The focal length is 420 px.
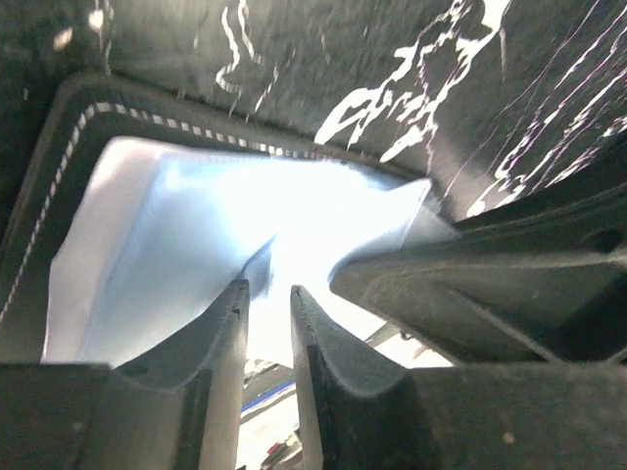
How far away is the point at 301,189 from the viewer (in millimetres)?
119

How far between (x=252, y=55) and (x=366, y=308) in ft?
0.335

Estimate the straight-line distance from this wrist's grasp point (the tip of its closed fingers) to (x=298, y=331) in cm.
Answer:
4.1

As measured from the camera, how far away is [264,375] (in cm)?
30.8

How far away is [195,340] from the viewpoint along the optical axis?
8.9cm

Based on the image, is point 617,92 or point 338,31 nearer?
point 338,31

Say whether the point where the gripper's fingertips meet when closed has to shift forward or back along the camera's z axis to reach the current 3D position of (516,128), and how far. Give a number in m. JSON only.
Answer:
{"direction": "forward", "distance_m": 0.053}

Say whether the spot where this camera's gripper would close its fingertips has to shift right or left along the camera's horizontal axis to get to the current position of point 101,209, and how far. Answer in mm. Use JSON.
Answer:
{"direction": "left", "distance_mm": 25}

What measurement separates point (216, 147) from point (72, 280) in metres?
0.043

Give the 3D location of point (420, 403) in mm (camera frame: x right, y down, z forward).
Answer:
(8, 13, 33)

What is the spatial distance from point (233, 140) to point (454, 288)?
8.9cm

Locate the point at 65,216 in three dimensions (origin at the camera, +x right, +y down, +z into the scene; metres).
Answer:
(-0.048, -0.004, 0.077)

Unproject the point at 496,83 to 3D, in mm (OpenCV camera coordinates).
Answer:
(62, -52, 152)

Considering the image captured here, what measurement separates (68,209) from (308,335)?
56 millimetres

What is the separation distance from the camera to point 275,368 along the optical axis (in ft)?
1.020

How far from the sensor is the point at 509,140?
20.7 cm

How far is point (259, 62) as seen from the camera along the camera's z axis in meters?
0.082

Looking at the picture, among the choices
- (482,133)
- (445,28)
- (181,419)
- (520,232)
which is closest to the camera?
(181,419)

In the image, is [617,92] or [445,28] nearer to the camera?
[445,28]

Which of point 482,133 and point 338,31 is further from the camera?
point 482,133

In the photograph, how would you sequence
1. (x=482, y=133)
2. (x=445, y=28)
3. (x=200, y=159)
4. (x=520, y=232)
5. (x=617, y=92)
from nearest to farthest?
(x=200, y=159), (x=445, y=28), (x=520, y=232), (x=482, y=133), (x=617, y=92)

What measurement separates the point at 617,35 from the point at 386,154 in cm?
11.9

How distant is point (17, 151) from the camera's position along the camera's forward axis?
6.5 cm

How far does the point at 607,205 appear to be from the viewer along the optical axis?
0.403 ft

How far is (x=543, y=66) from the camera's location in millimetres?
164

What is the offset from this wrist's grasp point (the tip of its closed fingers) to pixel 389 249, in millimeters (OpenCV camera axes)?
(43, -14, 2)

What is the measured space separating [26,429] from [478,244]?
12.9 centimetres
